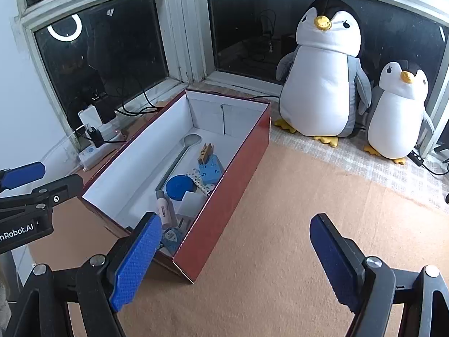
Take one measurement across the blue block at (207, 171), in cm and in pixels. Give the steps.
True size ≈ 4.2 cm
Edges: (200, 175), (221, 165)
Size in pixels = √((221 − 200)² + (175 − 165)²) = 23 px
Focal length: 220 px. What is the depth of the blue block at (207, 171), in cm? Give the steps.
Distance = focal length × true size / size in pixels = 220 × 4.2 / 23 = 40.2 cm
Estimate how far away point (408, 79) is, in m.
0.300
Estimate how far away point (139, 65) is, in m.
0.578
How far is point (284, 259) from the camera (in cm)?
29.1
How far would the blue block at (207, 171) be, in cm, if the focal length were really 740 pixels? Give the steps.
Distance = focal length × true size / size in pixels = 740 × 4.2 / 23 = 135.1 cm
